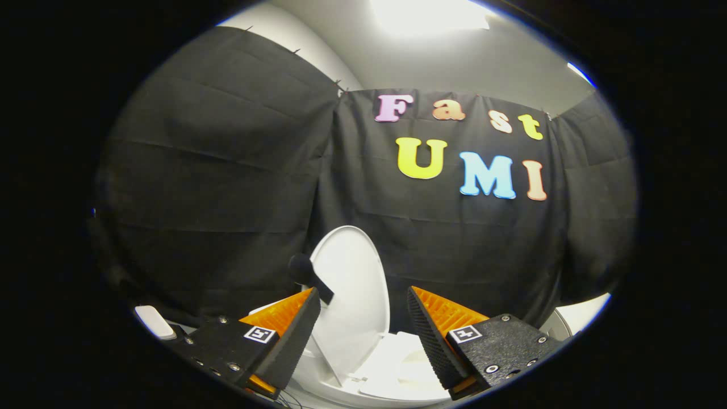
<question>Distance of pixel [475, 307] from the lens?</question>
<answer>around 83.2 centimetres</answer>
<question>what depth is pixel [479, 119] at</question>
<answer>around 103.1 centimetres</answer>
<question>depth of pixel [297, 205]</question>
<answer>around 99.1 centimetres</answer>
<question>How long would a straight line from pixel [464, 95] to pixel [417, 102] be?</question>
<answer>around 45.3 centimetres</answer>
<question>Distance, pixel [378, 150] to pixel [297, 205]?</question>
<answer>around 63.2 centimetres</answer>
